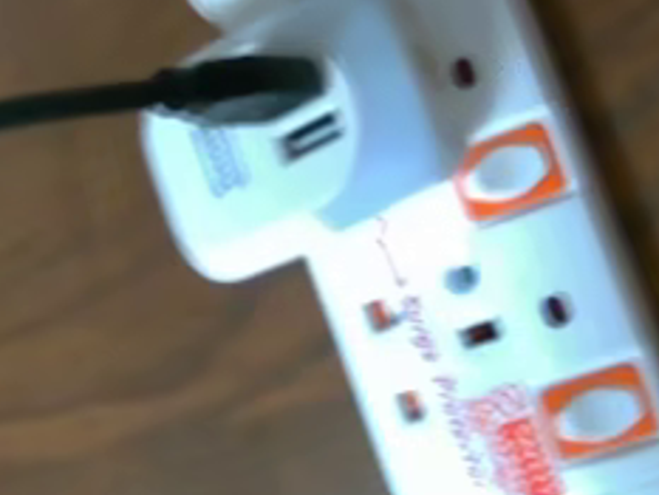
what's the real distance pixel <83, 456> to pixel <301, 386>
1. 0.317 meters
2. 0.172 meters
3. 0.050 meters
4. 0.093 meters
4
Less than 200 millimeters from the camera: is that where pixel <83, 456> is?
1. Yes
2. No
2
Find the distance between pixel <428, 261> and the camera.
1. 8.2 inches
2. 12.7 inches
1
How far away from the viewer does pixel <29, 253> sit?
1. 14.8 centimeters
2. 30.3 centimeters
2
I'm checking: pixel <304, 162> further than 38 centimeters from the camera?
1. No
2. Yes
1
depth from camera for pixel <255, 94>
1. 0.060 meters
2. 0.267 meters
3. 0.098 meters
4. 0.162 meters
4
